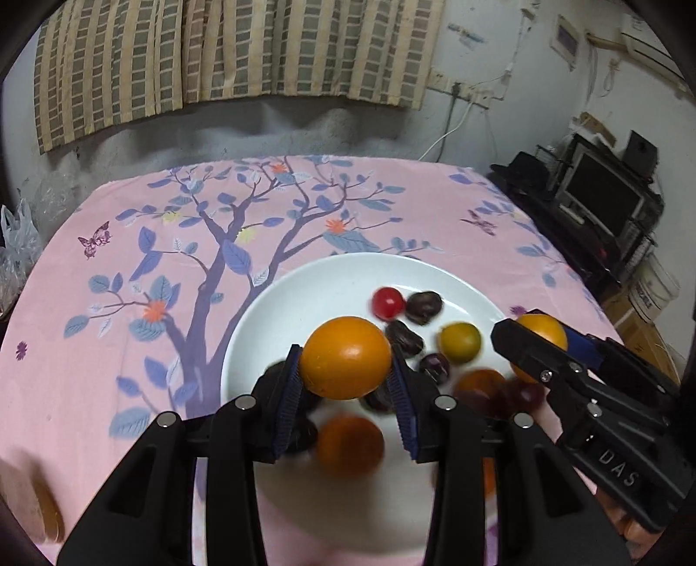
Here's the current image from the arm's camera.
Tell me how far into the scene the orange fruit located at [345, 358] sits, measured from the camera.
I'd say 4 inches.
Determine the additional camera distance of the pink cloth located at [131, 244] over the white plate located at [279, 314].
2 inches behind.
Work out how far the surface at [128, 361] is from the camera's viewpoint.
I'd say 7 inches.
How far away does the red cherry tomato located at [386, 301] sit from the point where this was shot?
Its depth is about 9 inches.
